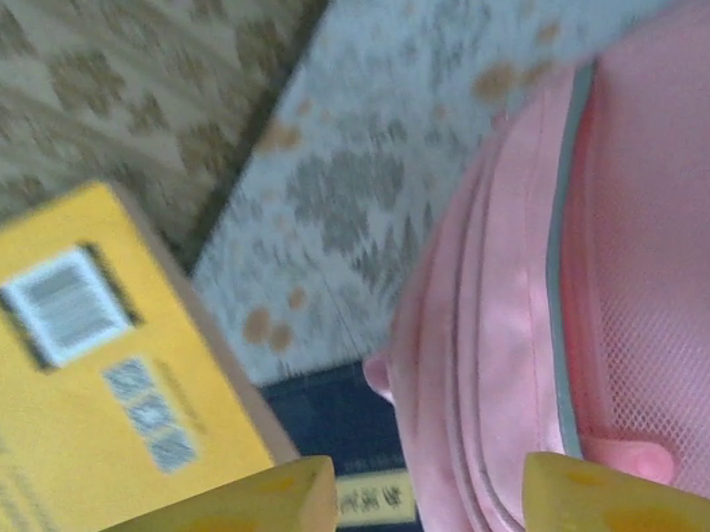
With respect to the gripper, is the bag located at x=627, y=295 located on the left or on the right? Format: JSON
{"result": "right"}
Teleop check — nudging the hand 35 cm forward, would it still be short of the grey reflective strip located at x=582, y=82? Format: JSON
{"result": false}
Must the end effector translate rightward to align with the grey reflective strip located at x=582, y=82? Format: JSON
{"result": true}
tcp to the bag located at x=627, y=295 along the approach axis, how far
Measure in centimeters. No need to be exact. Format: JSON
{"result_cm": 10}
